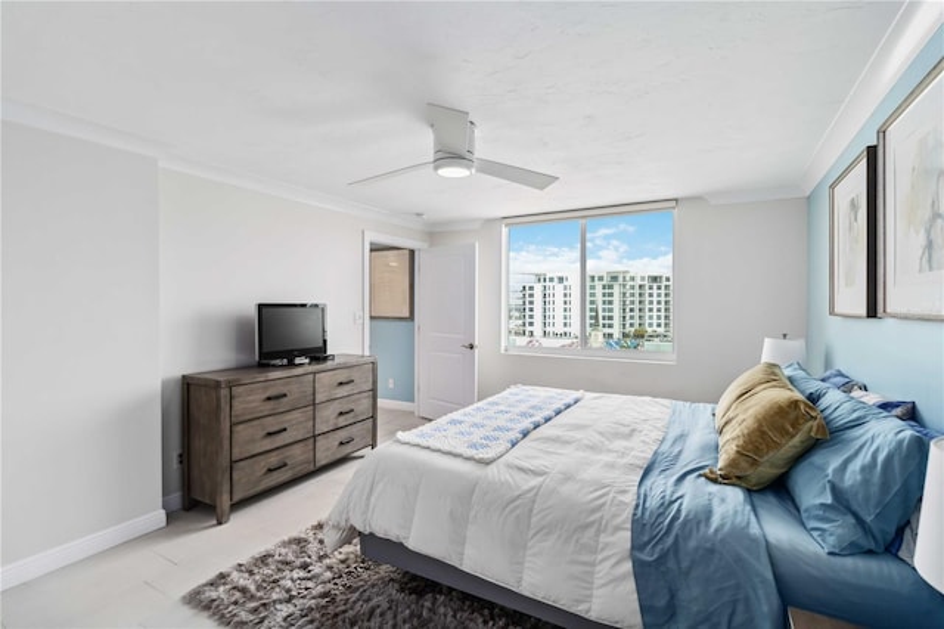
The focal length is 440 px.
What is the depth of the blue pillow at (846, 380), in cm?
231.2
